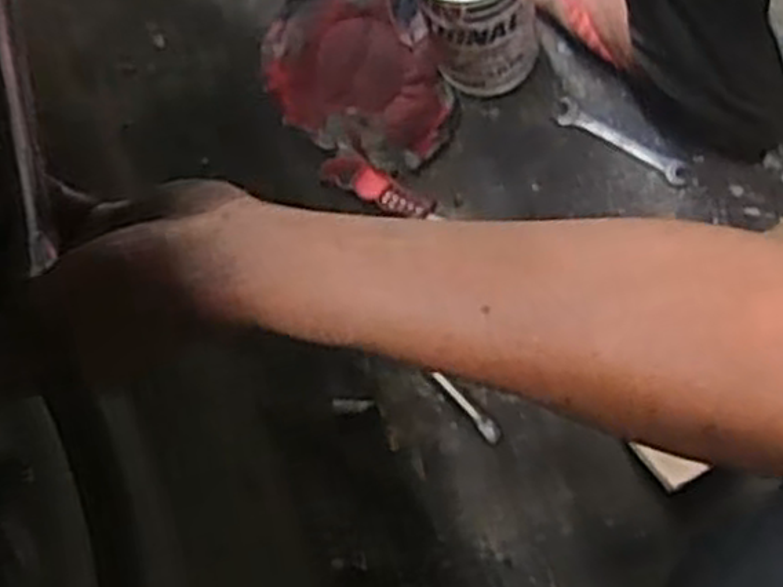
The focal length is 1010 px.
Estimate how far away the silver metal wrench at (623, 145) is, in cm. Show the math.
Edge pixels: (558, 107), (687, 179)
Actual size across the view ≈ 12.1 cm
Apparent size = sqrt((687 - 558)^2 + (179 - 107)^2) = 148 px
Depth = focal length * actual size / apparent size = 1010 * 12.1 / 148 = 82.6 cm
